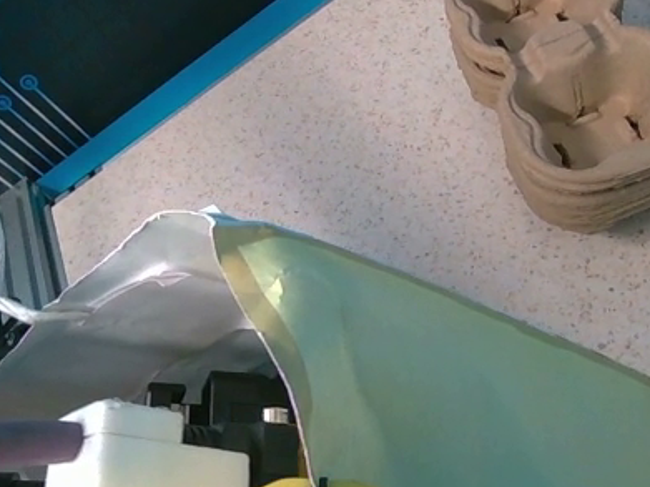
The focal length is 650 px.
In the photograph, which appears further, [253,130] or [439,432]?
[253,130]

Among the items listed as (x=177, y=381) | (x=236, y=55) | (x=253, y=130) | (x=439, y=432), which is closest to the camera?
(x=439, y=432)

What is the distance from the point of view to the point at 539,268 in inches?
17.44

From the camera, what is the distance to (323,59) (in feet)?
2.128

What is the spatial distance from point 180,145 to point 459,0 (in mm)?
330

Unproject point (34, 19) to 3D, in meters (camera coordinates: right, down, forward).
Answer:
(-0.293, -0.226, 0.656)

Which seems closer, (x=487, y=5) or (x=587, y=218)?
(x=587, y=218)

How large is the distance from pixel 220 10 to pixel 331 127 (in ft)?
0.790

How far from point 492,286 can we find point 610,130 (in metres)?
0.125

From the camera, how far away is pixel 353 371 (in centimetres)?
11.0

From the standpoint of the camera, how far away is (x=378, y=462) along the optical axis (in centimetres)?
10.3

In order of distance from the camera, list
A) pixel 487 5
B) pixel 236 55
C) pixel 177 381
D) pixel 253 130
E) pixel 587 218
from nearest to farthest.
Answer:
pixel 177 381, pixel 587 218, pixel 487 5, pixel 253 130, pixel 236 55

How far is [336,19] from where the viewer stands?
67.0cm

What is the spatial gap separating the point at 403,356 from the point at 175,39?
686mm

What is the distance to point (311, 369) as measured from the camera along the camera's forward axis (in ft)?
0.338

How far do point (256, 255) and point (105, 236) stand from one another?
1.884ft

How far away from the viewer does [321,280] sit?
11.9cm

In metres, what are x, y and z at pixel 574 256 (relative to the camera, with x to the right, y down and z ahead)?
(0.167, 0.009, 0.437)

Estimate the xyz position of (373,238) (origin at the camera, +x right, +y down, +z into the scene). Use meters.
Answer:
(0.038, -0.004, 0.513)

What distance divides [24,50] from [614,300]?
0.604 meters

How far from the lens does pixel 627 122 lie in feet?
1.348

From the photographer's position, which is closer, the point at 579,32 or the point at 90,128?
the point at 579,32

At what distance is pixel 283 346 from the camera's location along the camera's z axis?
0.334 ft
